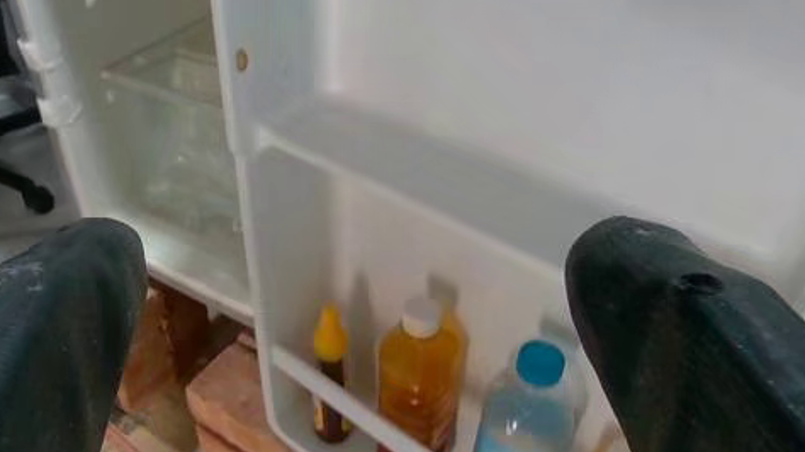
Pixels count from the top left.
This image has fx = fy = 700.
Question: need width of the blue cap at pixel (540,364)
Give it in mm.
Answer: 29

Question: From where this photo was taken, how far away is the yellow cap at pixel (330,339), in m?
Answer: 0.585

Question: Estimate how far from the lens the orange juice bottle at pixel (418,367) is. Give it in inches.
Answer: 20.7

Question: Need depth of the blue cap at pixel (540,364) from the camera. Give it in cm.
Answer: 44.7

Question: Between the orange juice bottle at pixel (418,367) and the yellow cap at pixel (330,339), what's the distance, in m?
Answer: 0.089

